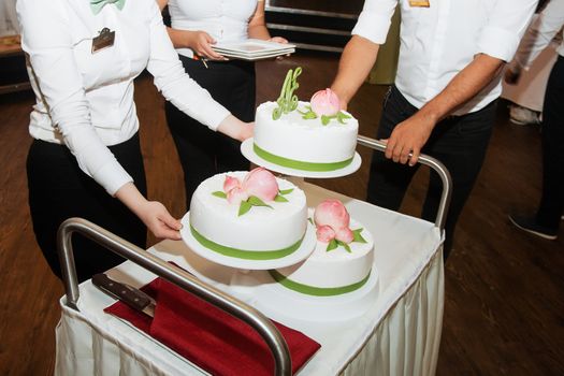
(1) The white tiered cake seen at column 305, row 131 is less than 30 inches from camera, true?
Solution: No
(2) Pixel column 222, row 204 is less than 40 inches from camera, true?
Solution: No
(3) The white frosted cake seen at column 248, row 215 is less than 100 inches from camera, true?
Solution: Yes
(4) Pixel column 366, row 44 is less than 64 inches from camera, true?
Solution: No
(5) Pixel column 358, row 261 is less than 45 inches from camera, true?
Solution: No
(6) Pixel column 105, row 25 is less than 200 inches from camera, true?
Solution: Yes
